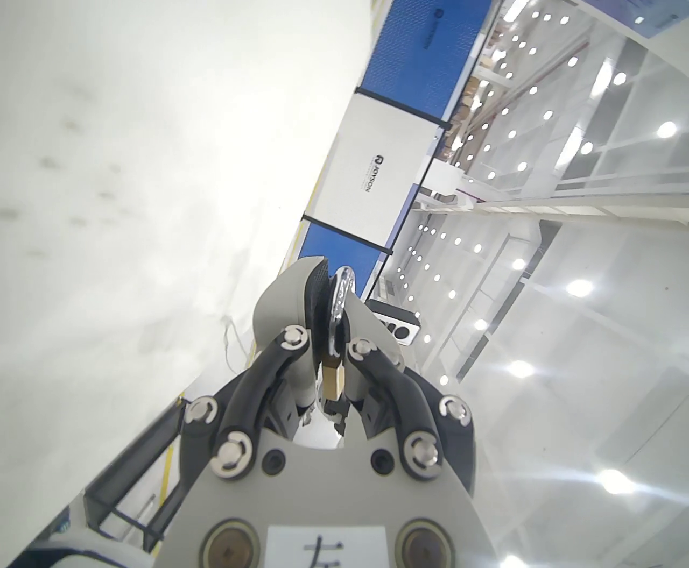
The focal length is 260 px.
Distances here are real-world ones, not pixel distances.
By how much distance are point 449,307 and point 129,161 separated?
12467 mm

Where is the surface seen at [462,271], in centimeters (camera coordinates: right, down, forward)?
(571.6, -57.3, 1141.8)

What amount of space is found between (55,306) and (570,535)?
8.98 meters

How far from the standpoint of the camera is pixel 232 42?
151 mm

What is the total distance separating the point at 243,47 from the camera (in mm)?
162

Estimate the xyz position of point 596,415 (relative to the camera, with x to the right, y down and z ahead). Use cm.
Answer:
(577.7, 288.8, 520.0)

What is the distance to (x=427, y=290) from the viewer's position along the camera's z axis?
13341mm

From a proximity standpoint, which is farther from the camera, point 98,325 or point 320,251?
point 320,251

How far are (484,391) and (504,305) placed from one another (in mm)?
3078

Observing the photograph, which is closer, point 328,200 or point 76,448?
point 76,448

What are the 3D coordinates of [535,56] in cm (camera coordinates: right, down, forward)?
(813.8, -922.8, 941.8)

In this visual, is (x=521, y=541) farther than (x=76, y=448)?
Yes

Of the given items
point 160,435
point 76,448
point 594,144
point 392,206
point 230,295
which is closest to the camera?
point 76,448

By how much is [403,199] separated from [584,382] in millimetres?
6701

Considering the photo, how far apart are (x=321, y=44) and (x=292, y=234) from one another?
0.32 metres

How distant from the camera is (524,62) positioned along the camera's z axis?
32.965 feet

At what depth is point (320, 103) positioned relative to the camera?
0.34 meters

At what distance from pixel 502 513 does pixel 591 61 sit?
13.65 m

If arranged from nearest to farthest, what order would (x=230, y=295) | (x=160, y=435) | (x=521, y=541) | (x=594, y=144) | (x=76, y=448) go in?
(x=76, y=448) < (x=230, y=295) < (x=160, y=435) < (x=521, y=541) < (x=594, y=144)

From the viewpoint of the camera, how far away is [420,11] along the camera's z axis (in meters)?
2.20

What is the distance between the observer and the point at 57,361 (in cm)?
13.9

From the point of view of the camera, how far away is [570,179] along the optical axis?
23.444ft

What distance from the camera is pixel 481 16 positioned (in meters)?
2.13
